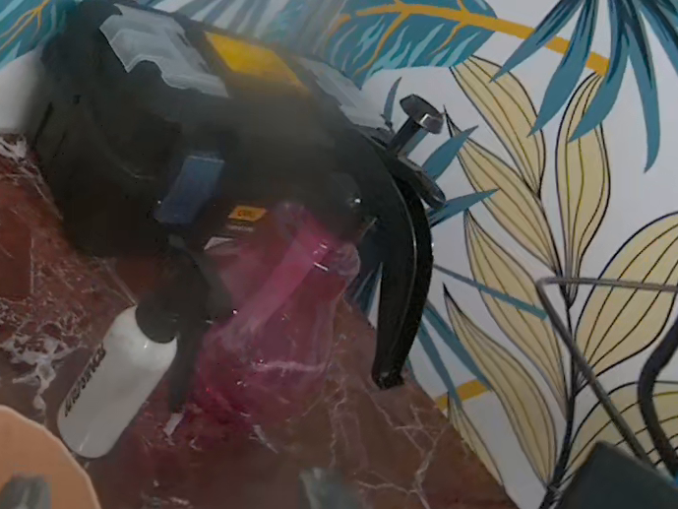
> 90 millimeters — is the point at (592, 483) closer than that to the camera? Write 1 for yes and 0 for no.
0
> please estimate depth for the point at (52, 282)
About 565 millimeters.
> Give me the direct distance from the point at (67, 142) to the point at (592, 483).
About 560 millimeters apart.
